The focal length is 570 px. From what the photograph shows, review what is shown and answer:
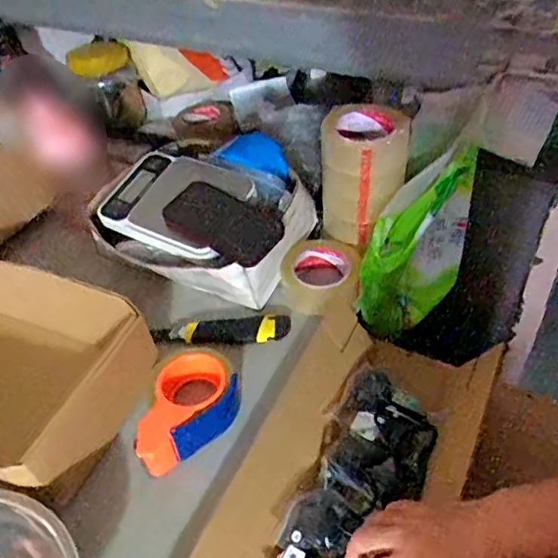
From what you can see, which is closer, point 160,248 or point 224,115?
point 160,248

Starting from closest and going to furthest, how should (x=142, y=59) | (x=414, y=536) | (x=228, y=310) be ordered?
(x=414, y=536) → (x=228, y=310) → (x=142, y=59)

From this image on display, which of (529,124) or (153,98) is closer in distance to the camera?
(529,124)

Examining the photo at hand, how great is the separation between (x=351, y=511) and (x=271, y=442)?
0.125m

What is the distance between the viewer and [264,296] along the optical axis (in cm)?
78.4

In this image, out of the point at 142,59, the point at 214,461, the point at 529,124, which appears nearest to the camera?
the point at 214,461

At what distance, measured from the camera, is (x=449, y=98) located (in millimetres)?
747

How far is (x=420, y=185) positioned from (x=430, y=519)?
412 mm

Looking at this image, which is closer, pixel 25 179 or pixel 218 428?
pixel 218 428

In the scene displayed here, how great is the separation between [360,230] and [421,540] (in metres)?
0.455

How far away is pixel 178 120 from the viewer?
121.9 cm

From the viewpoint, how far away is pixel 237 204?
2.655 ft

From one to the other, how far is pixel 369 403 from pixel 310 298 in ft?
0.546

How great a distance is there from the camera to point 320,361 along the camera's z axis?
2.481 ft

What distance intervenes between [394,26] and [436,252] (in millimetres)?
348

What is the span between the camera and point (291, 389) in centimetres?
72.7

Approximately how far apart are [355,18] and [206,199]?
310 mm

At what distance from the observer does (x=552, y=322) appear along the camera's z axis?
2.886ft

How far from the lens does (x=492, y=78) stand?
66.4cm

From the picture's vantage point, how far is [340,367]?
2.477ft

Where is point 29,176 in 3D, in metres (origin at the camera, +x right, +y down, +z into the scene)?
(-0.471, -0.193, 1.075)

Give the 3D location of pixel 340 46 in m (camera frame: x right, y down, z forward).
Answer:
(0.081, -0.308, 0.756)

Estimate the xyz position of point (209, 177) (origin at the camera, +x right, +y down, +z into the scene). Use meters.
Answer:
(-0.104, -0.151, 0.847)
